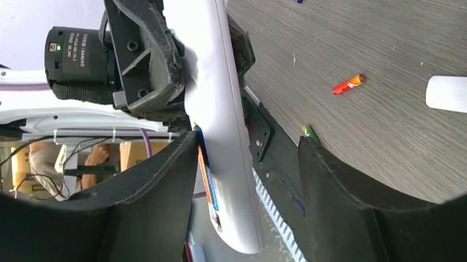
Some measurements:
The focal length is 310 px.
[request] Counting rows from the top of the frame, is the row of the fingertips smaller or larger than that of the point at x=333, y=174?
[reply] smaller
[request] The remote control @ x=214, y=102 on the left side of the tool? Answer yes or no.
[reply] yes
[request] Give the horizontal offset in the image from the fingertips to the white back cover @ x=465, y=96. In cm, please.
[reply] right 16.3 centimetres
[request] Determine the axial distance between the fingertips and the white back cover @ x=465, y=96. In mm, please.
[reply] 70 millimetres
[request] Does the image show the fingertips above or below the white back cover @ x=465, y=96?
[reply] below
